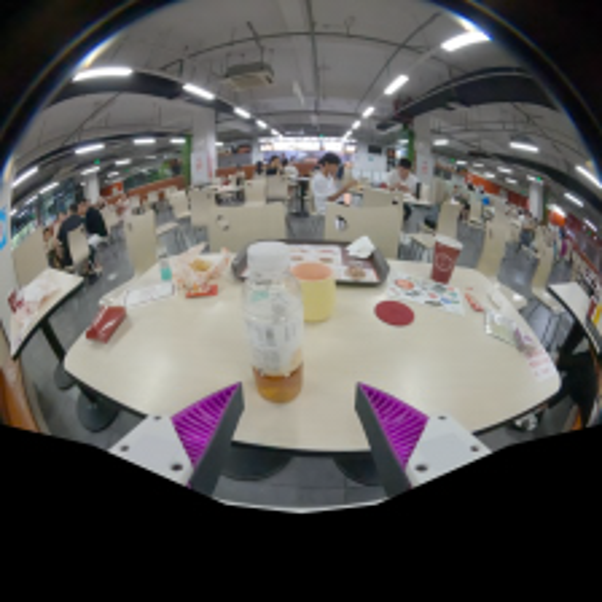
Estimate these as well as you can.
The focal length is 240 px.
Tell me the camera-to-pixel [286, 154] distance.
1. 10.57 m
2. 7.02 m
2. 7.02 m
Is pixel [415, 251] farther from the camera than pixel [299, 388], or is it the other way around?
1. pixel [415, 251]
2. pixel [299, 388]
1. pixel [415, 251]
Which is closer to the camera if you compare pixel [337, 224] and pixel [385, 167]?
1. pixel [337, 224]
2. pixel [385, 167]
1. pixel [337, 224]
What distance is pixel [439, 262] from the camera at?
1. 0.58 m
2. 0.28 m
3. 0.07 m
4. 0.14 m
1. 0.58 m
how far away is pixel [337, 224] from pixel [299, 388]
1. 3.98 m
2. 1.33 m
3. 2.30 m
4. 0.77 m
4. 0.77 m
